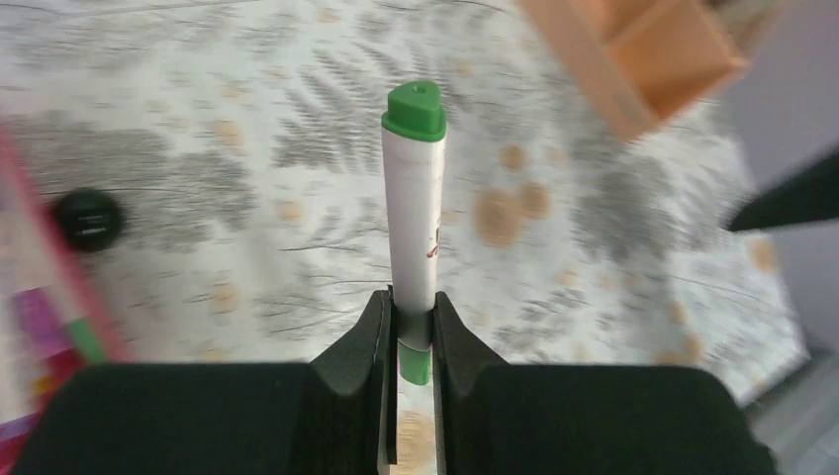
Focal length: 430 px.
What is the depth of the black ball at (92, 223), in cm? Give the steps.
Actual size ≈ 2.8 cm
Opposite edges: (75, 190), (105, 247)
Size in the image = √((105 − 75)² + (247 − 190)²) = 64 px
Depth = focal length × actual size / size in the image = 430 × 2.8 / 64 = 18.8 cm
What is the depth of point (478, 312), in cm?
30.6
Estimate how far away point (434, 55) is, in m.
0.327
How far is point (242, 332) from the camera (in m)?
0.237
